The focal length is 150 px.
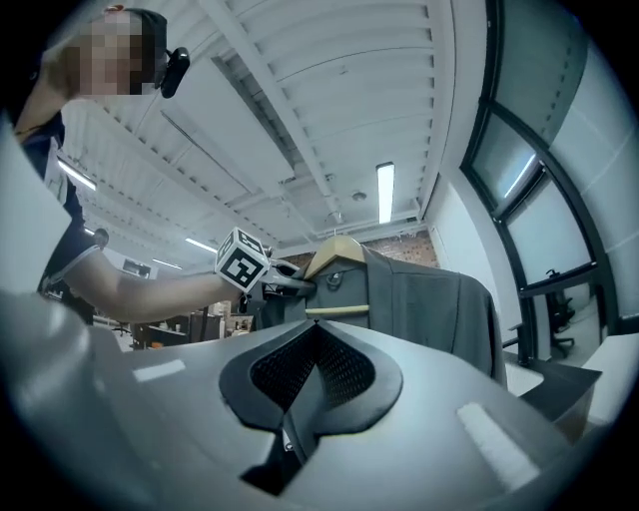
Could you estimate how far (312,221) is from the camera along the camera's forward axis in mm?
2991

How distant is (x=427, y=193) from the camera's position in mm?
2048

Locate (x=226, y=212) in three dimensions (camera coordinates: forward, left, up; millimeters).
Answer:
(2457, 1685, 681)

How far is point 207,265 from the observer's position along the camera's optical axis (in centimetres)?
450.8

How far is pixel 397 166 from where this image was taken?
1848 millimetres

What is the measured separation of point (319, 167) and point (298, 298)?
6.271 ft

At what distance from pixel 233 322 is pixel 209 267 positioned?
2.173 metres

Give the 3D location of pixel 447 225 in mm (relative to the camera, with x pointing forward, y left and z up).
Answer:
(1812, -1914, 360)

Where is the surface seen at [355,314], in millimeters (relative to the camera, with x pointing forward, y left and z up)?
(225, -60, -105)

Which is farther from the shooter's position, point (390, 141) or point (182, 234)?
point (182, 234)

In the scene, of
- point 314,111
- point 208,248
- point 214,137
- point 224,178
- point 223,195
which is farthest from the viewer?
point 208,248

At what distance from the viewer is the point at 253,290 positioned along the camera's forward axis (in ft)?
0.778

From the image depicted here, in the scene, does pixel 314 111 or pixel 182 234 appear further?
pixel 182 234

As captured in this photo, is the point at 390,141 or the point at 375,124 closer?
the point at 375,124

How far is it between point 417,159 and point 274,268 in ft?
7.975

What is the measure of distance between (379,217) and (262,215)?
2165mm

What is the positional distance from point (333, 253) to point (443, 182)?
7.738 feet

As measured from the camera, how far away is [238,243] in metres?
0.205

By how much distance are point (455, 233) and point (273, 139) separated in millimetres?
2515

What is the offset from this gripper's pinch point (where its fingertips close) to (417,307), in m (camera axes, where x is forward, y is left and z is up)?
(0.064, -0.138, -0.024)

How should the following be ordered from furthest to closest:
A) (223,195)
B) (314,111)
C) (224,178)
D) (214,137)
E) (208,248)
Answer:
1. (208,248)
2. (223,195)
3. (224,178)
4. (314,111)
5. (214,137)

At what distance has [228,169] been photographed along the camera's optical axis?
5.087 feet

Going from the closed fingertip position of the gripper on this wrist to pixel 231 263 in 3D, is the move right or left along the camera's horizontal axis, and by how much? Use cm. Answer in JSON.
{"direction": "left", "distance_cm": 12.6}

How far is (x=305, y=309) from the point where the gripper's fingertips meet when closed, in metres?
0.192

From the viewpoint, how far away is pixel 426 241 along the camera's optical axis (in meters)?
2.573

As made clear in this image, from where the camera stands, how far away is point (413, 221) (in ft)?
9.010

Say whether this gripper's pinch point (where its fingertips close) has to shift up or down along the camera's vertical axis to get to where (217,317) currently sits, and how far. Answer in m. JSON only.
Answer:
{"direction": "down", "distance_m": 0.880}
